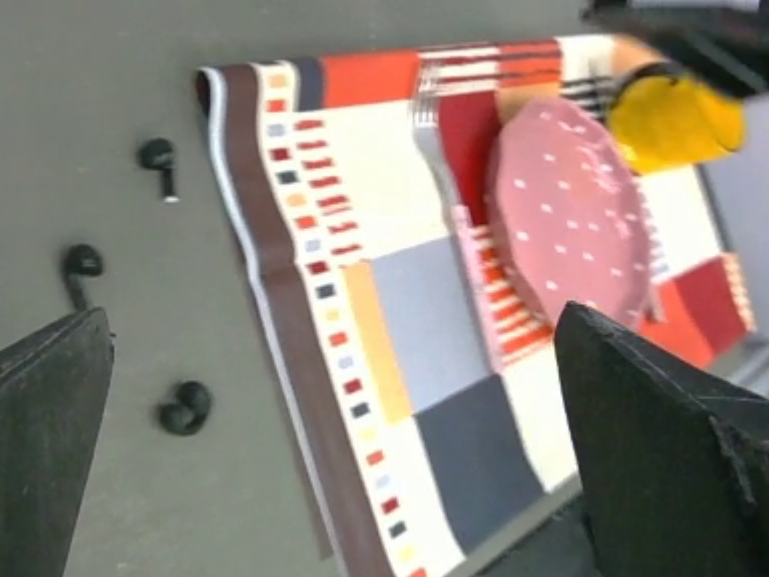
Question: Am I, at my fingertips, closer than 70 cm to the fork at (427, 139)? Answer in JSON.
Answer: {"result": true}

